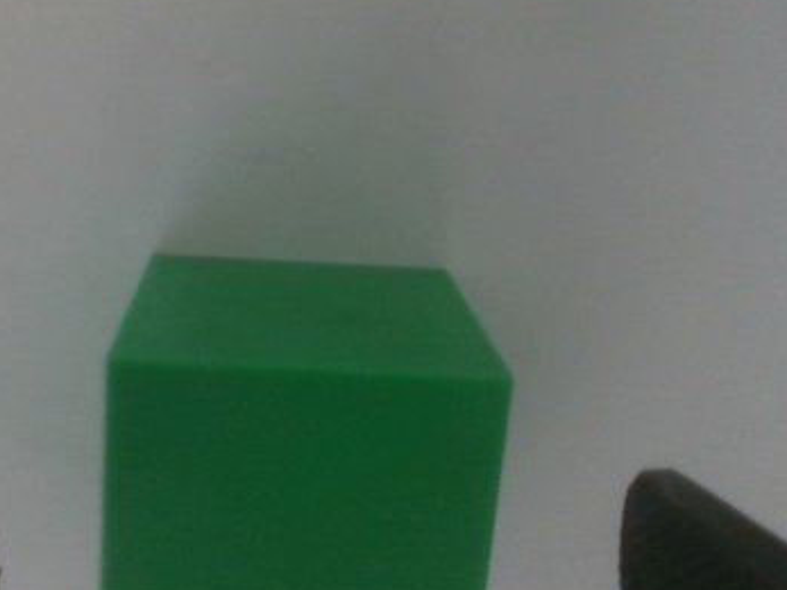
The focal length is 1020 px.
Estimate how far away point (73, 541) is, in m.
0.183
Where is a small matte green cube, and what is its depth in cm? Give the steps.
Location: (311, 377)
Edge pixels: (104, 481), (494, 491)
Size in pixels = √((494 - 104)² + (491 - 481)²) = 390 px
True size ≈ 5.2 cm
Distance from the camera = focal length × true size / size in pixels = 1020 × 5.2 / 390 = 13.6 cm
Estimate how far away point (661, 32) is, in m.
0.156
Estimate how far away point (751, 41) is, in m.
0.156
